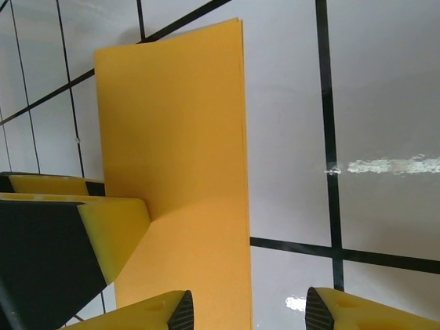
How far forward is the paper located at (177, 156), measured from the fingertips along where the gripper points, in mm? Roughly 74 millimeters
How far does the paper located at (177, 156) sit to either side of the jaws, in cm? Left: 3.4 centimeters
